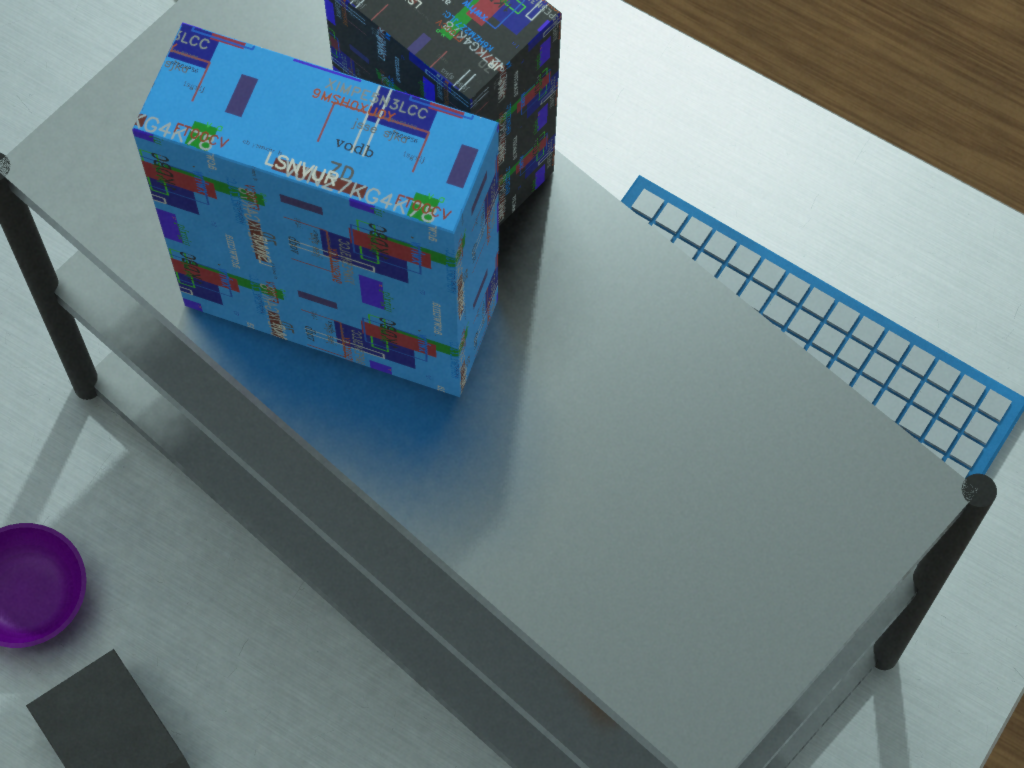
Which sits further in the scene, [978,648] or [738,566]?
[978,648]

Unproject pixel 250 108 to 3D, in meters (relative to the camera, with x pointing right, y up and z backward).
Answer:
(-0.117, 0.123, -1.054)

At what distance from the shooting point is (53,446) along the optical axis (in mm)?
1538

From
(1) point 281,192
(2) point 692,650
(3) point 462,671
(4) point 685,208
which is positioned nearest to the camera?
(1) point 281,192

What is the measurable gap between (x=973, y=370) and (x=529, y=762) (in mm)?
392

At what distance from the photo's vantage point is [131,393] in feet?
5.035

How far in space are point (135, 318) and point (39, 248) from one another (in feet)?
0.250

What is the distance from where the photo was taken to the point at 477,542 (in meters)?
1.184

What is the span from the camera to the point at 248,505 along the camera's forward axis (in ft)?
4.942

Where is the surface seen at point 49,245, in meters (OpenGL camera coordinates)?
(-0.312, 0.093, -1.592)

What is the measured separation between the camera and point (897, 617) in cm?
139.3

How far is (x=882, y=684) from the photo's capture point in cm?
148.2

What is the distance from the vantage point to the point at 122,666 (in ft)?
4.713

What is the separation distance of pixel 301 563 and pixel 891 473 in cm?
44.4

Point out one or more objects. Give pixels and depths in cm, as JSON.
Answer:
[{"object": "box", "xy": [324, 206], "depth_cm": 105.3}]

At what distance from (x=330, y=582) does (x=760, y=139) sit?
0.432 m

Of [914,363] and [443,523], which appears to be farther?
[914,363]

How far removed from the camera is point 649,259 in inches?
48.93
